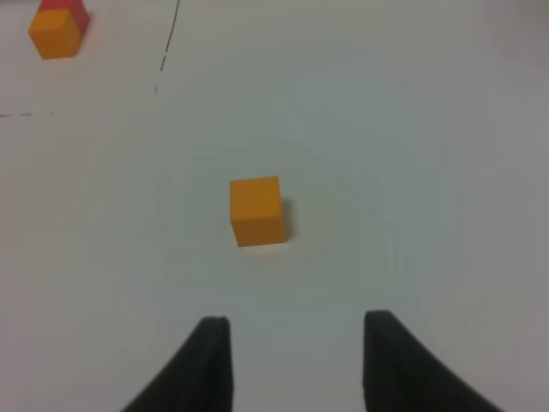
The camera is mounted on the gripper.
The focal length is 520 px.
Say which is more distant from the camera: the point at 526,128 or the point at 236,265.
Answer:
the point at 526,128
How far back is the point at 159,66 relative to the point at 19,273, as seen by the camera?
Answer:
160mm
does the point at 530,28 sit further than 400mm away from the lens
Write 1 for yes and 0 for no.
Answer:
1
How far into the scene is the point at 267,325, counting from the camera?
Answer:
374mm
From this vantage point, how far off is the point at 21,385?
Answer:
364mm
So how far is the point at 19,273 from the point at 236,265?
Answer:
179mm
